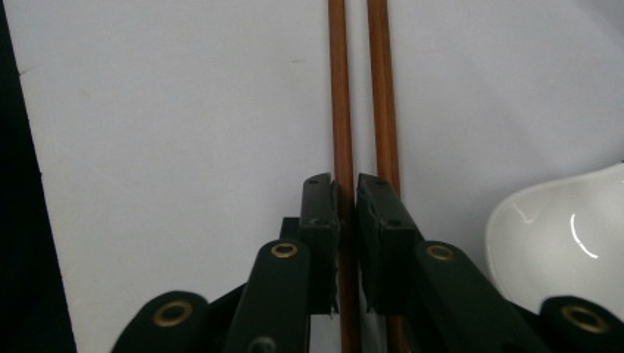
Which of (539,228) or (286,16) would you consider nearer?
(539,228)

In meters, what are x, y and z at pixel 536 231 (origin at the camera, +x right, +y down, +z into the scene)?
(0.069, 0.017, 0.097)

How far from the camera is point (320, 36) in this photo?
13.7cm

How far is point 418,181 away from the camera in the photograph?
11.3cm

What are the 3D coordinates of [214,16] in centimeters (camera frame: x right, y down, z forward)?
(-4.4, -7.2, 14.3)

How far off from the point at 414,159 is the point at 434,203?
1.7 centimetres

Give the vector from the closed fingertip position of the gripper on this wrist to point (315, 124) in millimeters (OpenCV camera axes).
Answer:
(-7, -26, 10)

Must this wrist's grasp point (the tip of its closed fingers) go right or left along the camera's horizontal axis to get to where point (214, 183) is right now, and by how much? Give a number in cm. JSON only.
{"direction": "left", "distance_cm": 4.4}

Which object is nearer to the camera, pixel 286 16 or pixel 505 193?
pixel 505 193

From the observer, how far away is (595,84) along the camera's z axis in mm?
124

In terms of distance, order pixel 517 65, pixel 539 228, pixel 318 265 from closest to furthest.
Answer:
pixel 318 265, pixel 539 228, pixel 517 65

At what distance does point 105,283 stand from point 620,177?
0.553ft

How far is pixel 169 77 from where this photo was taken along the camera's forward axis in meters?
0.13

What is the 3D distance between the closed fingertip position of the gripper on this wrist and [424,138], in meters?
0.04

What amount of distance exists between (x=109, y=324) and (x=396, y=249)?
0.09m

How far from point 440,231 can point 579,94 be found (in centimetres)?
8.0

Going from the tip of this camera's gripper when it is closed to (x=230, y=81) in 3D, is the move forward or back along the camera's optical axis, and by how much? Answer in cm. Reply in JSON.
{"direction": "forward", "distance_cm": 1.8}

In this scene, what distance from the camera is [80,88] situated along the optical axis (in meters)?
0.13

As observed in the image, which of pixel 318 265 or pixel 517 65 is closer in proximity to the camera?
pixel 318 265

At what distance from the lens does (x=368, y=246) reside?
77mm

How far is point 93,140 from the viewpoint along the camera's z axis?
124mm

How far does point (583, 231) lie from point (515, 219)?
2.3 cm

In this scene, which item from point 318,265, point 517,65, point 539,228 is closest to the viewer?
point 318,265

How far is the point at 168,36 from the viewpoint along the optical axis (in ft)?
0.46

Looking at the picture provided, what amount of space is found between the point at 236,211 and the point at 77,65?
0.10 metres

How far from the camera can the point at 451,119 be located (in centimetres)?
12.1

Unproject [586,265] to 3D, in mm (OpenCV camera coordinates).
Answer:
(80, 26, 93)
